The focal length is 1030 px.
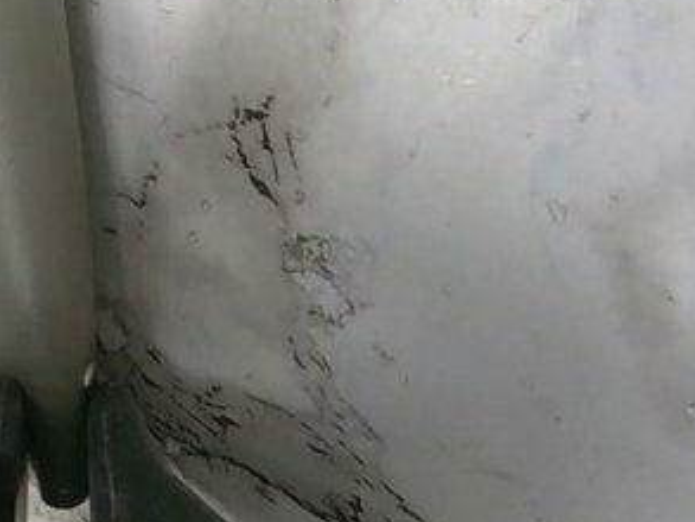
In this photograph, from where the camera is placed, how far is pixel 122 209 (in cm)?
13.8

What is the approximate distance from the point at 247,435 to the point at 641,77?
69 millimetres

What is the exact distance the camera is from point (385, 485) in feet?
0.44

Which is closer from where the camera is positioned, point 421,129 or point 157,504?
point 157,504

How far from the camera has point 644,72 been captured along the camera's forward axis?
0.10m

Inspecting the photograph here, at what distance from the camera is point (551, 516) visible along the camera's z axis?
0.12 metres

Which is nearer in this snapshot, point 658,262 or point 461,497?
point 658,262

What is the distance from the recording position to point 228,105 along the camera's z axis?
0.408 feet

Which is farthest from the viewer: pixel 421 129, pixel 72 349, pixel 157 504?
pixel 72 349

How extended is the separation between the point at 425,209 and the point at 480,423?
0.03 m

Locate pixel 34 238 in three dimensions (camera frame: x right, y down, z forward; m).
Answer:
(-0.040, -0.003, 0.129)

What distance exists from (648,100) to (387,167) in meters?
0.03

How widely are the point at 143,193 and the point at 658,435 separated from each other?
67mm

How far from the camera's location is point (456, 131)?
0.11m

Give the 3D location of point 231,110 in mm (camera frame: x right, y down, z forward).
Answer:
(-14, -18, 125)

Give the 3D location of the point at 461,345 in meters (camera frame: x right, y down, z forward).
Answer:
(0.012, 0.010, 0.122)

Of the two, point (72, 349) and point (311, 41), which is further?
point (72, 349)

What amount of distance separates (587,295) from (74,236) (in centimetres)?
6.3

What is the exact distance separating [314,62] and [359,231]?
0.066 feet

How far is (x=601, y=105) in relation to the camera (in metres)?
0.11

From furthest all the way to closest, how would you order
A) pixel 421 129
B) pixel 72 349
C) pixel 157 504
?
pixel 72 349 > pixel 421 129 > pixel 157 504

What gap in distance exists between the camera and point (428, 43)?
111 mm

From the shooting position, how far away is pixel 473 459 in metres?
0.13
